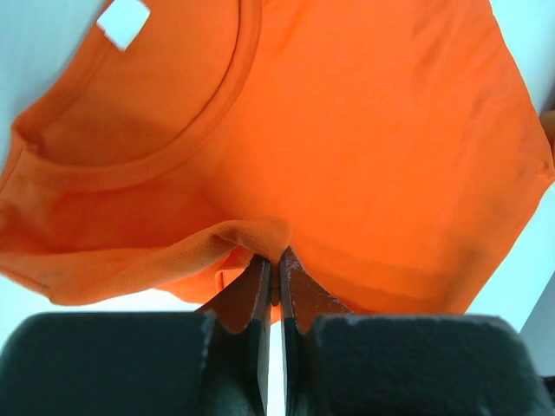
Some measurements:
Query: Quick one: depth of the surface at (269, 195)?
Result: That's 27.8 centimeters.
Query: Compare the depth of the surface at (329, 194) and the surface at (350, 271); which is closer to the camera?
Result: The surface at (329, 194) is the nearer one.
Query: How far into the scene is the surface at (35, 234), counting from the camera?
Result: Depth: 20.5 centimeters.
Query: Range to the surface at (507, 308)?
Result: Approximately 61.1 centimeters.
Query: Along the viewing direction, how far away is the surface at (388, 89)?
Result: Estimated at 29.8 centimeters.
Query: Give me the depth of the surface at (347, 191).
Result: Its depth is about 31.6 centimeters.
